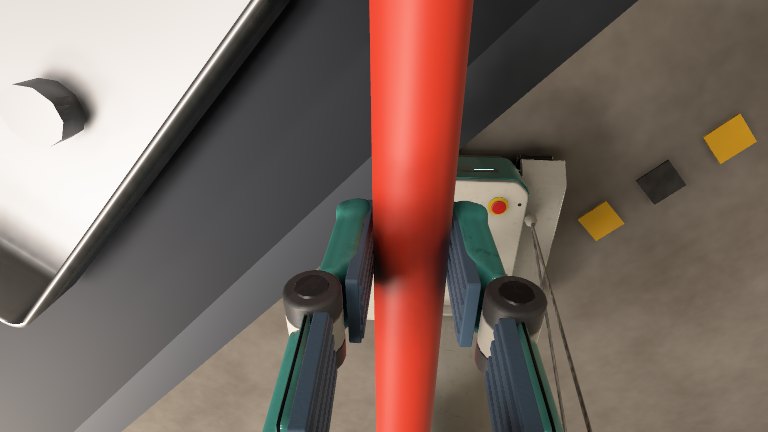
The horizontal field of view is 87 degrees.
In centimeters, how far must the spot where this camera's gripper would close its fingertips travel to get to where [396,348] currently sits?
3.7

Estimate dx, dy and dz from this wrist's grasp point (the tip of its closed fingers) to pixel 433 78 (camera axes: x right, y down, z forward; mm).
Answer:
(3, -46, -38)

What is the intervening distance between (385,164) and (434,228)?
0.081 ft

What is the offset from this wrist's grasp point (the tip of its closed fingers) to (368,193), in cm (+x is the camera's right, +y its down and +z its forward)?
(-1.8, -2.5, 9.9)

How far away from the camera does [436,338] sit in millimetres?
150

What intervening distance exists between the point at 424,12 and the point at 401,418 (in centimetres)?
14.8

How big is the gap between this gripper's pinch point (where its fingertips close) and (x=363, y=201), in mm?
24

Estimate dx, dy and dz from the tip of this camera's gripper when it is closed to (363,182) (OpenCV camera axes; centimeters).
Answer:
(-2.1, -3.2, 9.6)

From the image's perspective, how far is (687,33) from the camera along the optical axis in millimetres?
933

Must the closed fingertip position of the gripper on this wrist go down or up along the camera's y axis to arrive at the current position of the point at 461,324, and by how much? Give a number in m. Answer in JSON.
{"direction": "down", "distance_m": 0.018}

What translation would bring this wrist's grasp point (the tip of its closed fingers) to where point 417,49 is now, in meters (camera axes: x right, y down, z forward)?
(-0.001, -0.051, -0.042)

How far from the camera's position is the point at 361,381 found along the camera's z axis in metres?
1.604

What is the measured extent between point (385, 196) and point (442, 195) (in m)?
0.016

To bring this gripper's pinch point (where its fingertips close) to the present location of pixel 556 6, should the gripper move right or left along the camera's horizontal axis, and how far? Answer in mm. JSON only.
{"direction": "right", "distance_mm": 68}

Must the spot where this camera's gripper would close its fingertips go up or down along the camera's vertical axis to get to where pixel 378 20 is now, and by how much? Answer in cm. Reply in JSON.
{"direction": "up", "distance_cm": 5.9}

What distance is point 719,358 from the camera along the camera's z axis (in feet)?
4.678

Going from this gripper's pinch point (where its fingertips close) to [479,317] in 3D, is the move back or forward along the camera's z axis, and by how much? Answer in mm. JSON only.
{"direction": "back", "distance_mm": 18}

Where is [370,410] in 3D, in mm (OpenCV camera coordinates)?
(-56, 811, 1692)

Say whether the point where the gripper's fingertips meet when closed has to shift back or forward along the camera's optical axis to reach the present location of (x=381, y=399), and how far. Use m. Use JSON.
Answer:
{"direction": "forward", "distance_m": 0.031}

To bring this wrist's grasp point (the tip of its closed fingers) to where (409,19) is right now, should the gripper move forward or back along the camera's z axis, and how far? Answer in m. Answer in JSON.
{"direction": "back", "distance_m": 0.044}
